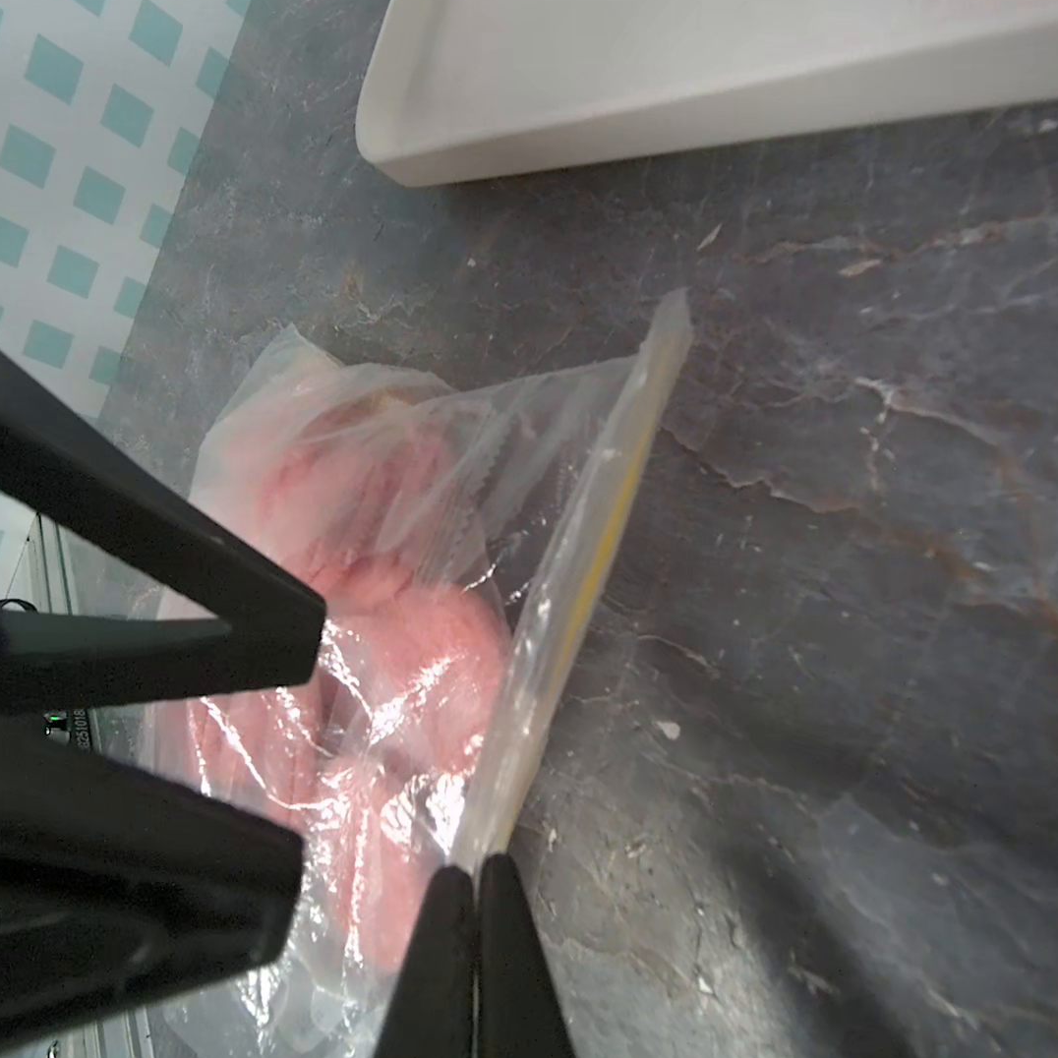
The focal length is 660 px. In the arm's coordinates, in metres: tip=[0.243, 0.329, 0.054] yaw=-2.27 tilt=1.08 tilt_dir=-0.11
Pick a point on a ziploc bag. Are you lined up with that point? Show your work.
Ziploc bag: at (445, 569)
Going straight down, the gripper lands at: (469, 917)
Gap right in the image ≈ -0.042 m
Gap up in the image ≈ 0.067 m
Image right, in the arm's axes = (cos(yaw), sin(yaw)) = (cos(-2.27), sin(-2.27)) = (-0.644, -0.765)
Image up, in the arm's axes = (-sin(yaw), cos(yaw)) = (0.765, -0.644)
Move = gap right * image right + gap up * image up = -0.042 * (-0.644, -0.765) + 0.067 * (0.765, -0.644) = (0.078, -0.011) m
New position = tip + move = (0.243, 0.329) + (0.078, -0.011) = (0.321, 0.318) m
Distance to move = sqrt(0.078^2 + (-0.011)^2) = 0.079 m
Lined up (within 0.02 m)? 0.079 >= 0.02, so no
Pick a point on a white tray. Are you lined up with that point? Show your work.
White tray: at (530, 70)
Going straight down, the gripper lands at: (469, 917)
Gap right in the image ≈ -0.011 m, after correcting for the viewing angle (in raw pixels, the point is right of the landing spot)
Gap up in the image ≈ 0.205 m
Image right, in the arm's axes = (cos(yaw), sin(yaw)) = (cos(-2.27), sin(-2.27)) = (-0.644, -0.765)
Image up, in the arm's axes = (-sin(yaw), cos(yaw)) = (0.765, -0.644)
Move = gap right * image right + gap up * image up = -0.011 * (-0.644, -0.765) + 0.205 * (0.765, -0.644) = (0.164, -0.124) m
New position = tip + move = (0.243, 0.329) + (0.164, -0.124) = (0.407, 0.205) m
Distance to move = sqrt(0.164^2 + (-0.124)^2) = 0.206 m
Lined up (within 0.02 m)? 0.206 >= 0.02, so no
